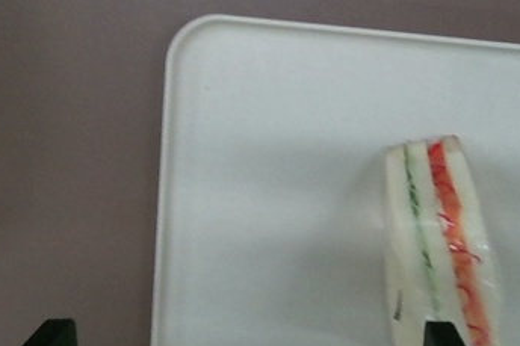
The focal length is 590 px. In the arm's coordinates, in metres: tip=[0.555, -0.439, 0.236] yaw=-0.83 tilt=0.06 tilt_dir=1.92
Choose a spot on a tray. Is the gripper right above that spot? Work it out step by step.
Tray: pixel (263, 163)
Going straight down, the gripper lands at: (297, 169)
Gap right in the image ≈ -0.023 m
Gap up in the image ≈ 0.005 m
Image right, in the arm's axes = (cos(yaw), sin(yaw)) = (cos(-0.83), sin(-0.83)) = (0.675, -0.738)
Image up, in the arm's axes = (-sin(yaw), cos(yaw)) = (0.738, 0.675)
Move = gap right · image right + gap up · image up = -0.023 · (0.675, -0.738) + 0.005 · (0.738, 0.675) = (-0.012, 0.020) m
Goal = tip + move = (0.555, -0.439) + (-0.012, 0.020) = (0.543, -0.419) m
Distance to move = √((-0.012)² + 0.020²) = 0.023 m
Lined up (within 0.02 m)? 0.023 ≥ 0.02, so no
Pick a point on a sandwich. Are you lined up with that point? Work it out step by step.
Sandwich: pixel (446, 254)
Going straight down, the gripper lands at: (297, 169)
Gap right in the image ≈ 0.087 m
Gap up in the image ≈ -0.038 m
Image right, in the arm's axes = (cos(yaw), sin(yaw)) = (cos(-0.83), sin(-0.83)) = (0.675, -0.738)
Image up, in the arm's axes = (-sin(yaw), cos(yaw)) = (0.738, 0.675)
Move = gap right · image right + gap up · image up = 0.087 · (0.675, -0.738) + (-0.038) · (0.738, 0.675) = (0.031, -0.090) m
Goal = tip + move = (0.555, -0.439) + (0.031, -0.090) = (0.586, -0.529) m
Distance to move = √(0.031² + (-0.090)²) = 0.095 m
Lined up (within 0.02 m)? 0.095 ≥ 0.02, so no
